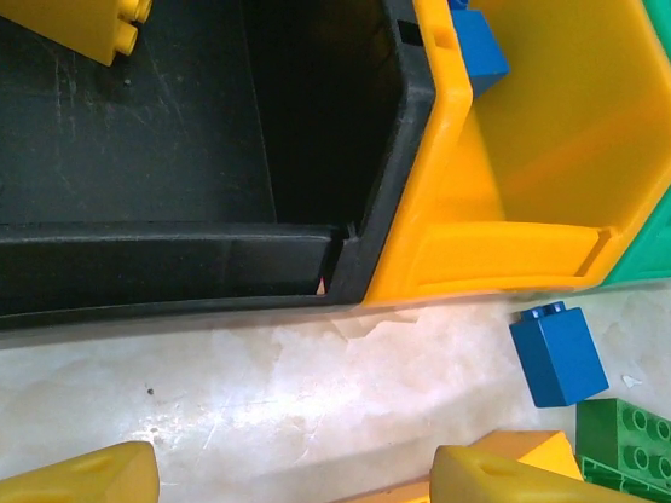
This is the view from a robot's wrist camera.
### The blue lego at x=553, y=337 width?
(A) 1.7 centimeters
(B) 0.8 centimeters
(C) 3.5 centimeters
(C)

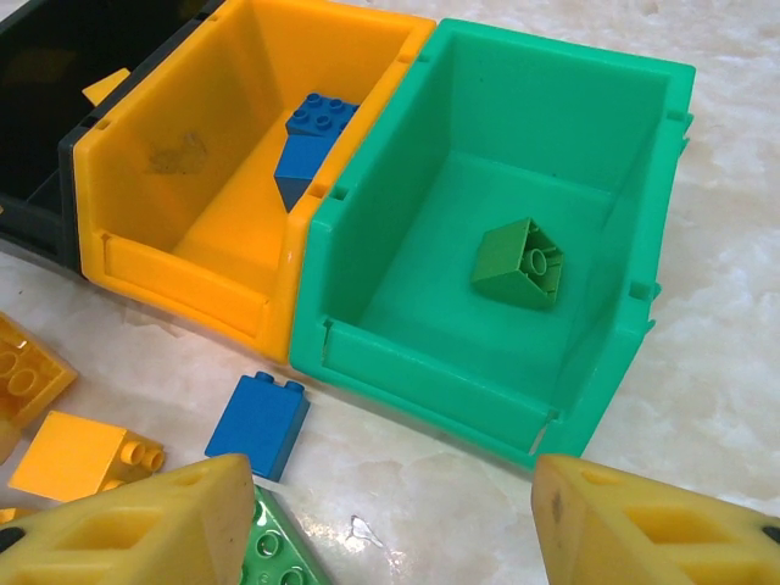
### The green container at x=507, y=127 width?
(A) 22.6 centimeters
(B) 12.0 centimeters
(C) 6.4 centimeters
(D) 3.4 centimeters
(B)

